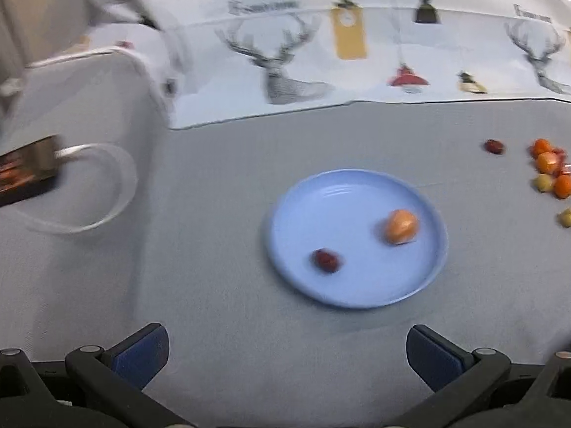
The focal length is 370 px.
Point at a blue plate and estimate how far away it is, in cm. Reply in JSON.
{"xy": [338, 211], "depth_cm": 43.9}
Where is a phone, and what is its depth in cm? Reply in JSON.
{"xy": [28, 171], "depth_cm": 27.3}
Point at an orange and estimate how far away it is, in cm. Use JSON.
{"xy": [565, 186], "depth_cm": 42.8}
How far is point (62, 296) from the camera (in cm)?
25.3
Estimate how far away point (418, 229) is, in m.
0.409
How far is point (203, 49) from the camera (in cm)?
59.4
